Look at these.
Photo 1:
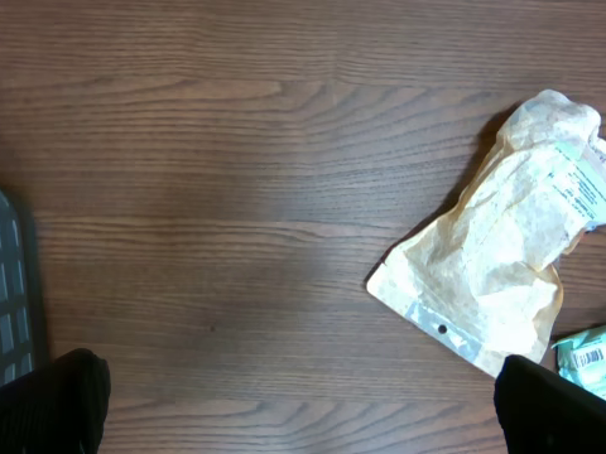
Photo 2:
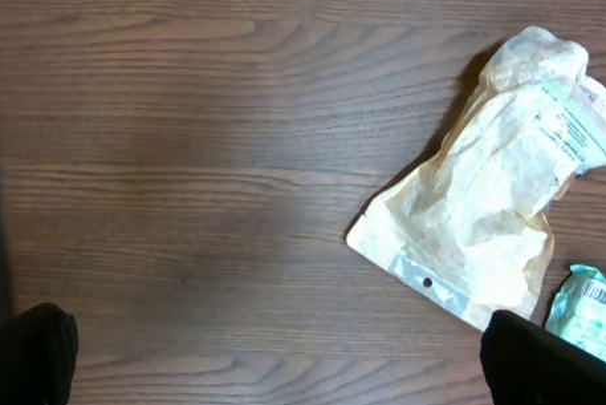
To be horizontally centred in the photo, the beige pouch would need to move left.
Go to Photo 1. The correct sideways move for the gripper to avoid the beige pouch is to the left.
